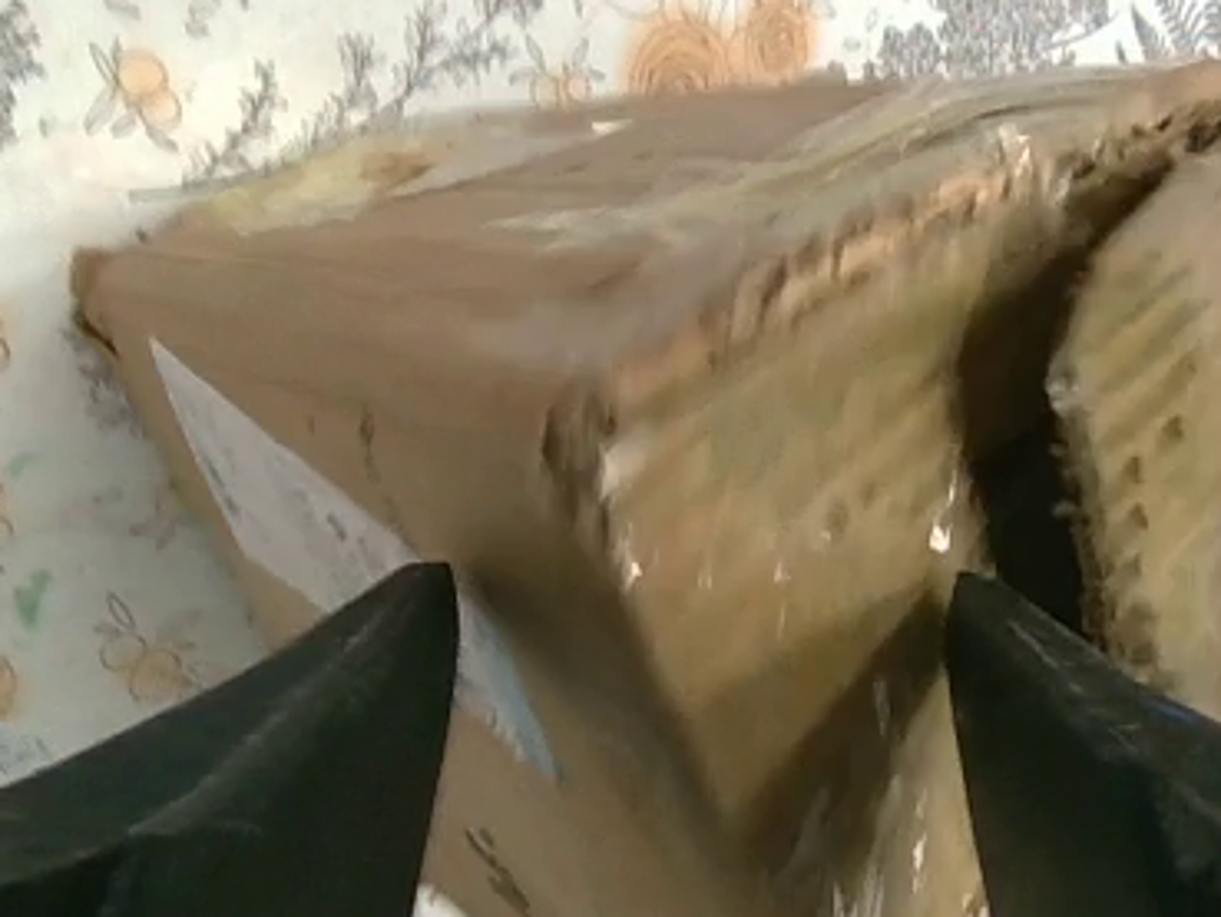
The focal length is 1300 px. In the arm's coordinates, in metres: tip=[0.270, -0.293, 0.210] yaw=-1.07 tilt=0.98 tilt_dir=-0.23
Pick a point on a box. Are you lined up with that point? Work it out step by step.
Box: pixel (676, 365)
Going straight down, the gripper lands at: (700, 599)
Offset right in the image ≈ -0.026 m
Offset up in the image ≈ 0.032 m
Image right, in the arm's axes = (cos(yaw), sin(yaw)) = (cos(-1.07), sin(-1.07)) = (0.480, -0.877)
Image up, in the arm's axes = (-sin(yaw), cos(yaw)) = (0.877, 0.480)
Move = offset right * image right + offset up * image up = -0.026 * (0.480, -0.877) + 0.032 * (0.877, 0.480) = (0.016, 0.038) m
New position = tip + move = (0.270, -0.293) + (0.016, 0.038) = (0.286, -0.255) m
Length of the move = sqrt(0.016^2 + 0.038^2) = 0.041 m
Lined up (within 0.02 m)? 0.041 >= 0.02, so no
